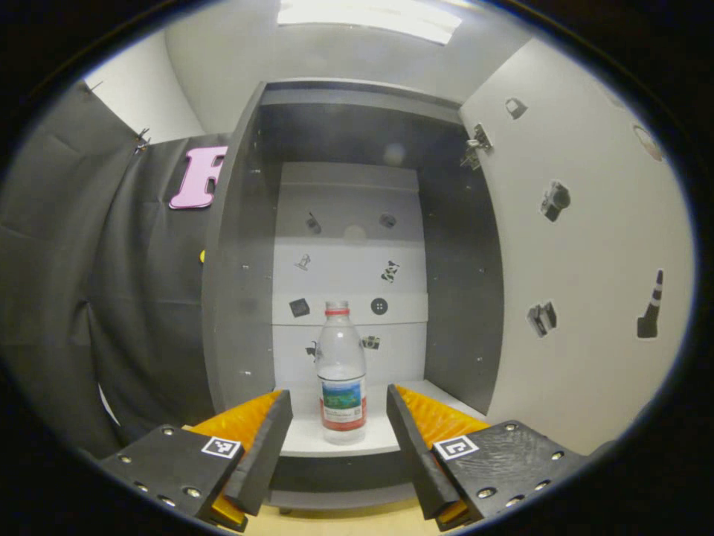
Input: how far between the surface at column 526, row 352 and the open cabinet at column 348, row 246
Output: roughly 47.7 centimetres
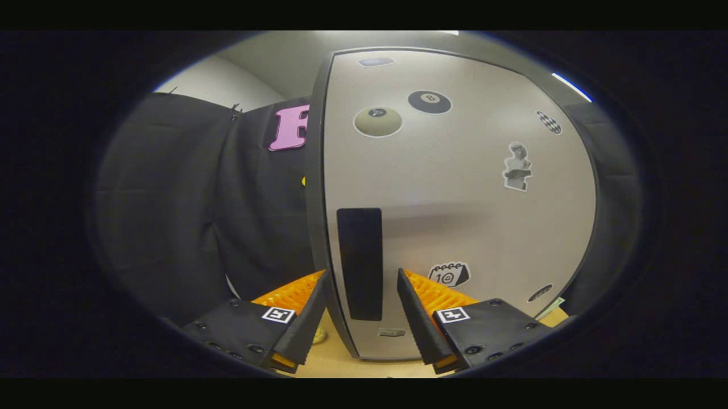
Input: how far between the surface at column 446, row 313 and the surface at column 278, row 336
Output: roughly 7.8 centimetres
